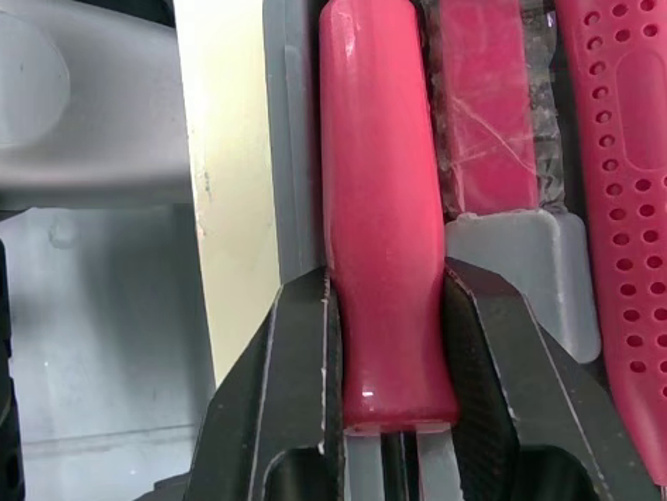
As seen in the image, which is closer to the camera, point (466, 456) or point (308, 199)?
point (466, 456)

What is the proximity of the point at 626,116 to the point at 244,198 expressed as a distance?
0.251 feet

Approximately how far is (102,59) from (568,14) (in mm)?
197

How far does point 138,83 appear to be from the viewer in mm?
247

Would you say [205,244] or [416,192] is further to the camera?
[205,244]

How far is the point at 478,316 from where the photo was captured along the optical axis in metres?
0.07

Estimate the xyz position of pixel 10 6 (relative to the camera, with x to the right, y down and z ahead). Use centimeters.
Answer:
(-12.5, -9.5, 21.2)

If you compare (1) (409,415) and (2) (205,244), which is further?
(2) (205,244)

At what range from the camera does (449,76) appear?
0.335 feet

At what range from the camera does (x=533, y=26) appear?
0.10 metres

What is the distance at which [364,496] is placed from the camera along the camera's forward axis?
0.09m

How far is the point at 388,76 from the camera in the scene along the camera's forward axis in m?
0.09

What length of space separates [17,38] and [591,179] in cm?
21.2

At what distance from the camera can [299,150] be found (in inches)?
4.00

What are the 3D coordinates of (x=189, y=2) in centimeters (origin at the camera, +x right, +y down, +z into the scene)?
(-3.3, -5.7, 12.5)

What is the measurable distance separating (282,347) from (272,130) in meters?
0.05

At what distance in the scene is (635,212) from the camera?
97 millimetres

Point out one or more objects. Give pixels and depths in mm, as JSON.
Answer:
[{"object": "small red block", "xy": [491, 106], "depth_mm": 101}, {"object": "perforated red handle", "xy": [640, 164], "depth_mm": 97}, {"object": "smooth red screwdriver handle", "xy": [378, 233], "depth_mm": 85}]
